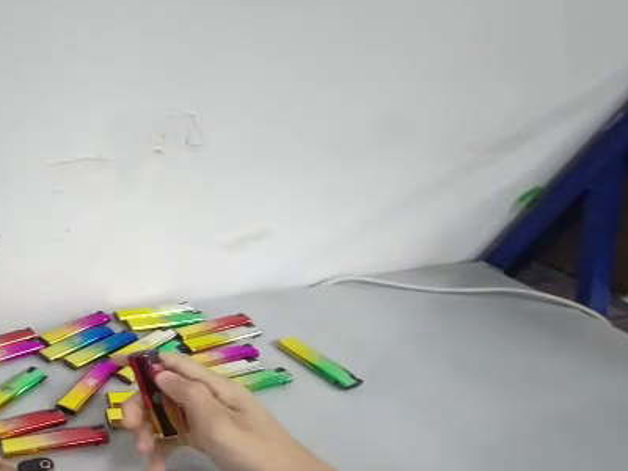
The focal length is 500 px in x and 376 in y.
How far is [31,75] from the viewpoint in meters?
0.34

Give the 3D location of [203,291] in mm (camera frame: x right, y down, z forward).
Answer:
(-104, 70, 568)

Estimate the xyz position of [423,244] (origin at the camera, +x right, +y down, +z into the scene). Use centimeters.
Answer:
(11.4, 2.0, 73.5)

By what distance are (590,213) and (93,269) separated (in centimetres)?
54.0

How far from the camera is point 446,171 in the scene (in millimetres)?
636

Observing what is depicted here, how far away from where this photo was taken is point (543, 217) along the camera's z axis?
78.0 centimetres

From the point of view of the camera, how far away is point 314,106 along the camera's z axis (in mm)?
475

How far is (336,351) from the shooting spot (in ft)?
2.31

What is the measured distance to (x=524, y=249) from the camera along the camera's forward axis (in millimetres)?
814

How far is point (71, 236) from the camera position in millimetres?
408

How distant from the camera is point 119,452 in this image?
0.32m

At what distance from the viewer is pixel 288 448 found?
28.6 cm

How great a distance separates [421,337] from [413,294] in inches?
2.77

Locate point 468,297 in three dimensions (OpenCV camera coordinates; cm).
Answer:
(16.2, 10.1, 72.3)
